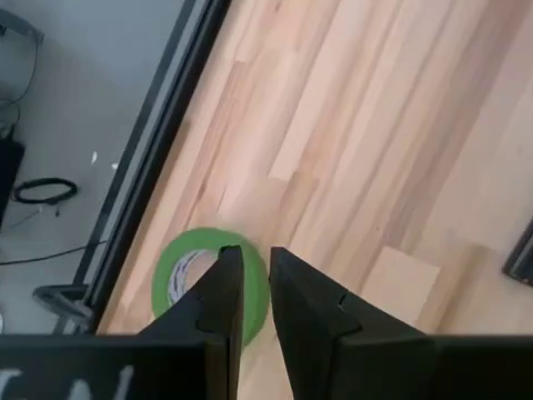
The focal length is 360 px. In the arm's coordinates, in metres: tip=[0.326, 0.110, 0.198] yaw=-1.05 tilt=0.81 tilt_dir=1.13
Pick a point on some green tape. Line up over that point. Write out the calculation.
Green tape: at (201, 239)
Going straight down, the gripper lands at: (377, 293)
Offset right in the picture ≈ -0.150 m
Offset up in the picture ≈ 0.055 m
Picture right, in the arm's axes = (cos(yaw), sin(yaw)) = (cos(-1.05), sin(-1.05)) = (0.498, -0.867)
Picture up, in the arm's axes = (-sin(yaw), cos(yaw)) = (0.867, 0.498)
Move = offset right × picture right + offset up × picture up = -0.150 × (0.498, -0.867) + 0.055 × (0.867, 0.498) = (-0.027, 0.157) m
Target = tip + move = (0.326, 0.110) + (-0.027, 0.157) = (0.299, 0.267) m
Length of the move = √((-0.027)² + 0.157²) = 0.159 m
Already lined up (within 0.02 m)? 0.159 ≥ 0.02, so no
